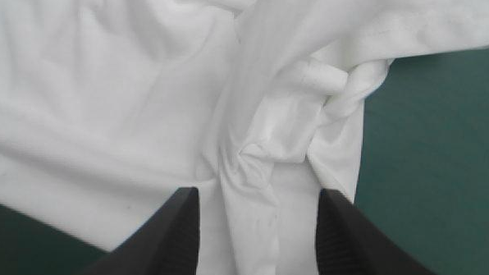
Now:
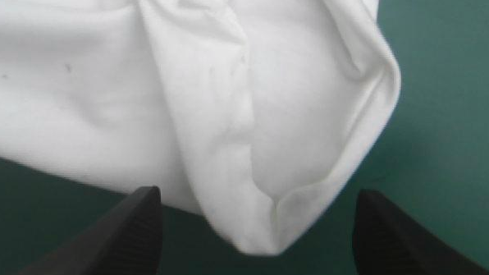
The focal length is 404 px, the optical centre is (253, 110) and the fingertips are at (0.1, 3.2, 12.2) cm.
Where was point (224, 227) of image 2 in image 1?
out of view
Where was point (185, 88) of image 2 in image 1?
[243, 232]
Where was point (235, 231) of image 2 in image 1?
out of view
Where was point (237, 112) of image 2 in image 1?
[270, 247]
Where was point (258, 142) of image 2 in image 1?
[277, 263]
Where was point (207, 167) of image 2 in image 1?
out of view
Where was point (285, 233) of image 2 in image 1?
out of view
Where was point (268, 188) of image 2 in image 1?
out of view
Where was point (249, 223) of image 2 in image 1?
out of view
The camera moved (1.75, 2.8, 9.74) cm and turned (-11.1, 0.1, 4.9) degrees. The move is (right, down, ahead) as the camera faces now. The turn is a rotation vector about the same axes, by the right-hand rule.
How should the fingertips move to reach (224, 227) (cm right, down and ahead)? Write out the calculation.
In image 1: out of view, so can't triangulate
Depth ≈ 13.4 cm
Right of the camera = (x − centre x) × depth ÷ focal length = (224 − 253) × 13.4 ÷ 404 = -1.0 cm
Down from the camera = (y − centre y) × depth ÷ focal length = (227 − 110) × 13.4 ÷ 404 = 3.9 cm
From the fingertips = (right, down, depth) − fingertips = (-1.0, 3.9, 13.4) − (0.1, 3.2, 12.2) = (-1.1, 0.7, 1.2) cm
Between the fingers? maybe
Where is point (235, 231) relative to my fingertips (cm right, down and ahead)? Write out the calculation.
In image 1: out of view, so can't triangulate
Depth ≈ 13.4 cm
Right of the camera = (x − centre x) × depth ÷ focal length = (235 − 253) × 13.4 ÷ 404 = -0.6 cm
Down from the camera = (y − centre y) × depth ÷ focal length = (231 − 110) × 13.4 ÷ 404 = 4.0 cm
From the fingertips = (right, down, depth) − fingertips = (-0.6, 4.0, 13.4) − (0.1, 3.2, 12.2) = (-0.7, 0.8, 1.2) cm
Between the fingers? maybe
